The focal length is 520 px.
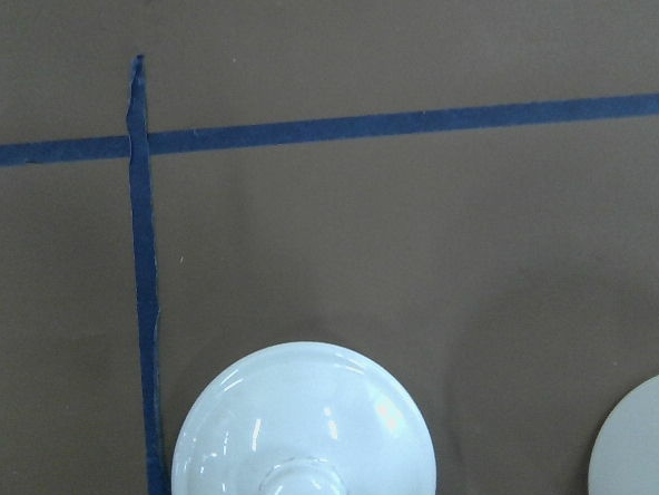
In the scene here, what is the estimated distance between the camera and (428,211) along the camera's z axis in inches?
9.17

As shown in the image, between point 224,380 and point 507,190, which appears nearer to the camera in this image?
point 224,380

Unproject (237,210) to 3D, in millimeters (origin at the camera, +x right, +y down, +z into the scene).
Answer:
(-41, -17, 230)

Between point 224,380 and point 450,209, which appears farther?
point 450,209

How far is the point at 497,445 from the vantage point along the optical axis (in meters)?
0.23

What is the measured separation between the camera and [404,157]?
23.4cm

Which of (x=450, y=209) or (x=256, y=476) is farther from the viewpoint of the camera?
(x=450, y=209)

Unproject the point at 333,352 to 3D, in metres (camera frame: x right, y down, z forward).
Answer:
(0.002, 0.044, 0.216)

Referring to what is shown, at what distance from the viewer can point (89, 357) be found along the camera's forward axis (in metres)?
0.23

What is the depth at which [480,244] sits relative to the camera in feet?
0.77

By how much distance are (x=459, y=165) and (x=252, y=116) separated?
0.10 metres

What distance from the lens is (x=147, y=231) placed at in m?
0.23

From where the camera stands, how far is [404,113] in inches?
9.22

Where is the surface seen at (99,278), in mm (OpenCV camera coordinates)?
(-102, 14, 227)

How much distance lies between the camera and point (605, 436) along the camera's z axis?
0.22 m

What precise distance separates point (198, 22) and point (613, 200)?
20.5cm

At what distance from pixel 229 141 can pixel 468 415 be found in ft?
0.53

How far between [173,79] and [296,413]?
15.5 centimetres

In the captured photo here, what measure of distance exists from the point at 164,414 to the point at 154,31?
17.1 cm

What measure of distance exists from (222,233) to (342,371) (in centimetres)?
8.0

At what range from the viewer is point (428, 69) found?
23.5 cm
